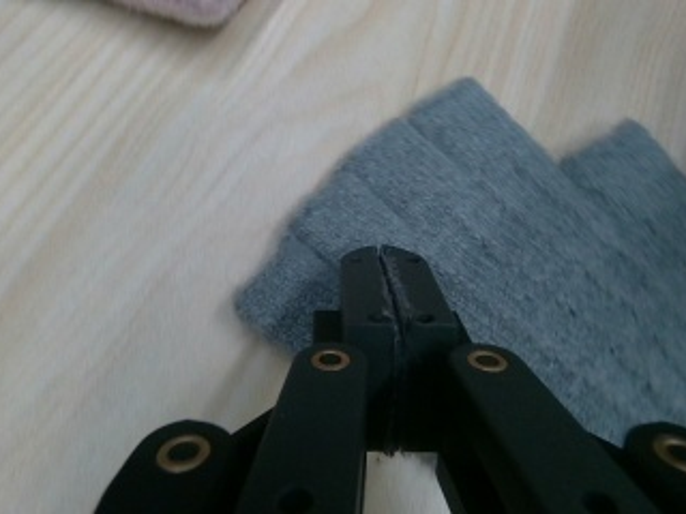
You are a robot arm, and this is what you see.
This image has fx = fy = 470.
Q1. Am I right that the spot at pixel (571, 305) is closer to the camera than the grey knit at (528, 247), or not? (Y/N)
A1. Y

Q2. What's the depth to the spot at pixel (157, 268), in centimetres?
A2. 11.7 cm

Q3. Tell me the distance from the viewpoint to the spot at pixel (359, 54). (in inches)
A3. 5.7 in

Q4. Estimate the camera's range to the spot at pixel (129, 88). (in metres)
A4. 0.133 m

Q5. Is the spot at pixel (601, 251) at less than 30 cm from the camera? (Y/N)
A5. Y

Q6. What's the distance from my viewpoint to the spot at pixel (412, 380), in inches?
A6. 3.0 in

